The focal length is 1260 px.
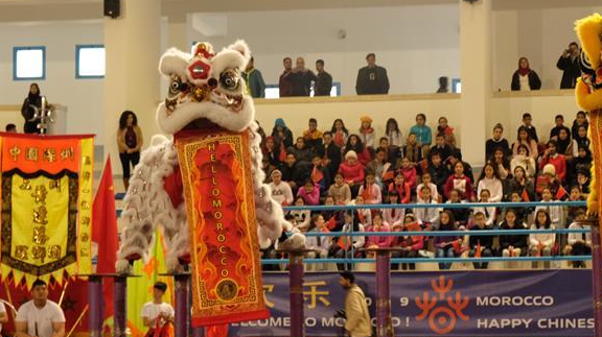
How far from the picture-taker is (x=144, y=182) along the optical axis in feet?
27.8

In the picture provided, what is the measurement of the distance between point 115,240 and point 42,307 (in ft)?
3.97

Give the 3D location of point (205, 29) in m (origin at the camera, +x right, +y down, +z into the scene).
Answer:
(-2.15, -3.13, 28.36)

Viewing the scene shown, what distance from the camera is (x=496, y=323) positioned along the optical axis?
49.4 ft

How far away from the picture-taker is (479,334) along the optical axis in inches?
596

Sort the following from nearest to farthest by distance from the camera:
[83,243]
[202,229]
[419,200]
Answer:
[202,229], [83,243], [419,200]

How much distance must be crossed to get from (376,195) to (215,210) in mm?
10402

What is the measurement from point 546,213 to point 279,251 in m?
8.47

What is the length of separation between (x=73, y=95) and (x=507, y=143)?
12.1m

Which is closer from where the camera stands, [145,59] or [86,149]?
[86,149]

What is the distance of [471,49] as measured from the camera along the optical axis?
21.3 meters

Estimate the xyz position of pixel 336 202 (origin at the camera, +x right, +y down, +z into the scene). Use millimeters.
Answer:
(511, 503, 18339)

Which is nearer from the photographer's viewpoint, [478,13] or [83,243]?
[83,243]

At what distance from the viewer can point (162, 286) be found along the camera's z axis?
48.9 ft

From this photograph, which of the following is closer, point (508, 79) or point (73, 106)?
point (508, 79)

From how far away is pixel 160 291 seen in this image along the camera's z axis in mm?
14972

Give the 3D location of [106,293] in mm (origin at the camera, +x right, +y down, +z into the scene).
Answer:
(-2210, 1424, 14368)

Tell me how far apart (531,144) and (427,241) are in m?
3.83

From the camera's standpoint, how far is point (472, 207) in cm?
1492

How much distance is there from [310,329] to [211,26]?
46.1 feet

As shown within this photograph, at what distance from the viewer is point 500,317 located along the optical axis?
15062 millimetres

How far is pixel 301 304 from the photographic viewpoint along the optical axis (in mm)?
7692

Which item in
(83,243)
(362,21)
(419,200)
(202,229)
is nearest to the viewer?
(202,229)
